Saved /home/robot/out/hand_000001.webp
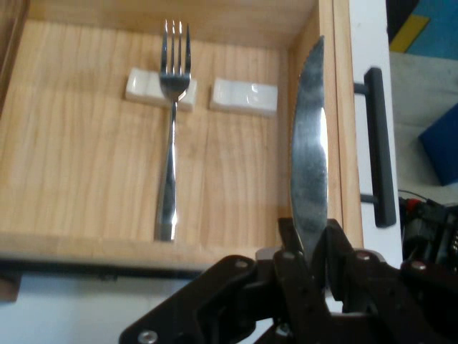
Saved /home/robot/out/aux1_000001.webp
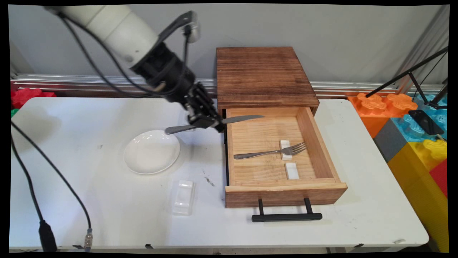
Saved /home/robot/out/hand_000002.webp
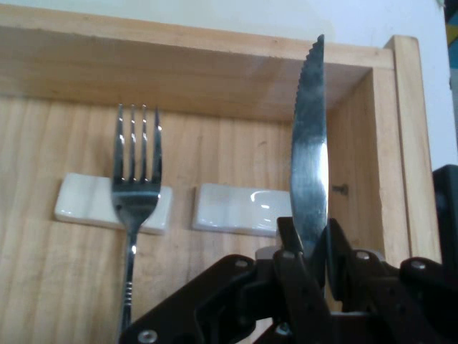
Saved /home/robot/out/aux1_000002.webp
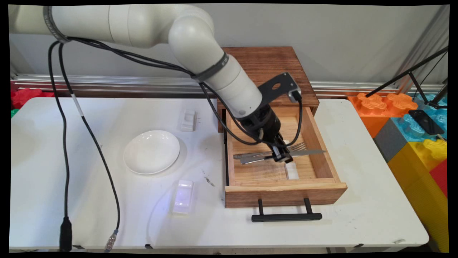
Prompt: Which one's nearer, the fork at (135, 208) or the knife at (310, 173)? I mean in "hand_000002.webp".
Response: the knife

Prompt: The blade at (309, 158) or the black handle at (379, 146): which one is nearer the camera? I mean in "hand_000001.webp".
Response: the blade

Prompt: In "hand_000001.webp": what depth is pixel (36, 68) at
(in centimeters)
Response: 48 cm

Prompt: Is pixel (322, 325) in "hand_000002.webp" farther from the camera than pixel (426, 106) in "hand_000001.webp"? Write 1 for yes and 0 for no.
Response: 0

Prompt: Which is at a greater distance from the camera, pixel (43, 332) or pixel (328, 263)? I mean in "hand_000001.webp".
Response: pixel (43, 332)

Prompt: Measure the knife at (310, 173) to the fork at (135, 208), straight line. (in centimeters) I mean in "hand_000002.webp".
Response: 15 cm

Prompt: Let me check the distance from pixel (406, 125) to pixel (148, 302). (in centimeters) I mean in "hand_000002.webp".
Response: 20 cm

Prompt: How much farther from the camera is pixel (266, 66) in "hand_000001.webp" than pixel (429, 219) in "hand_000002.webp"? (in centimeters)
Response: 28 cm

